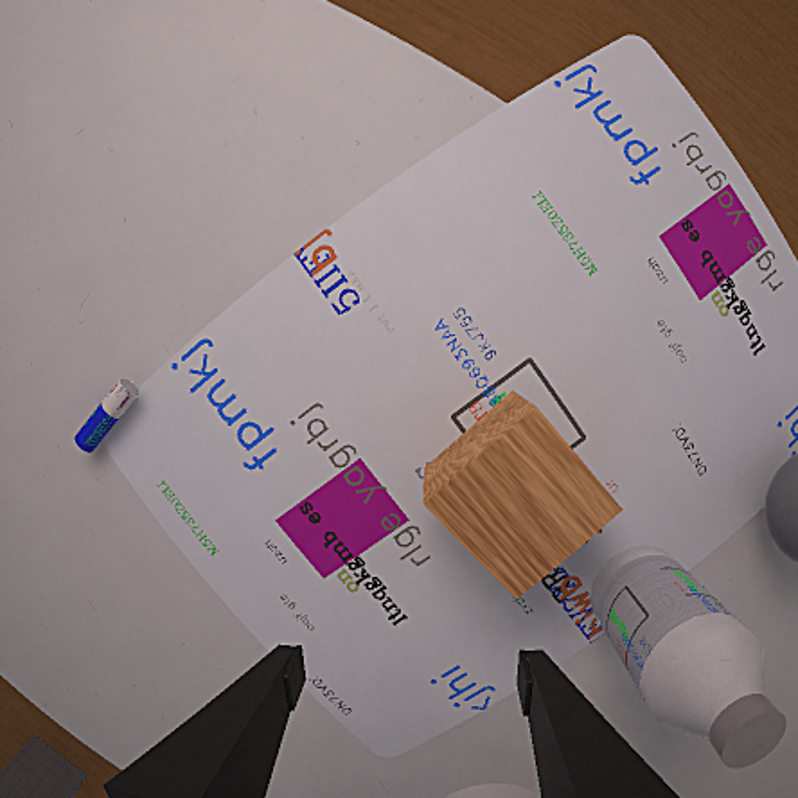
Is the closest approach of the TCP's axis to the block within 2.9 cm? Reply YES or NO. NO.
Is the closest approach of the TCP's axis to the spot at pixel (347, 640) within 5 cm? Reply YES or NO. NO.
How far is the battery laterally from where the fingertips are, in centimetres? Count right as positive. -17.9
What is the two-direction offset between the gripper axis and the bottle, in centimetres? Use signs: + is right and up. 11.4, -2.4
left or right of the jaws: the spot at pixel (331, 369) left
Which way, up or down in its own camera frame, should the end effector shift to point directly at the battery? up
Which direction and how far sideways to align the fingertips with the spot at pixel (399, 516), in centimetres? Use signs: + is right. -1.3
